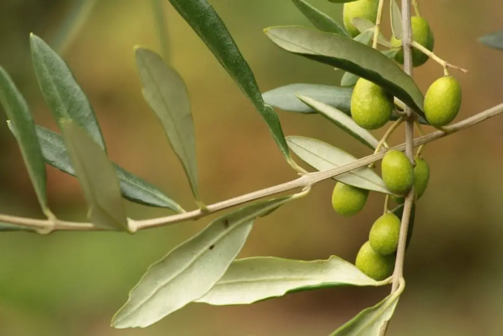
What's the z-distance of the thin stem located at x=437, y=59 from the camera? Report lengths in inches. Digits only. 9.0
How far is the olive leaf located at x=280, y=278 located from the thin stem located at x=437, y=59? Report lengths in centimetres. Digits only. 8.7
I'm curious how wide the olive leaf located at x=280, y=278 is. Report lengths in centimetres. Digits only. 1.2
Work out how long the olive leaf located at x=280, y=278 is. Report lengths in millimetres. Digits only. 63
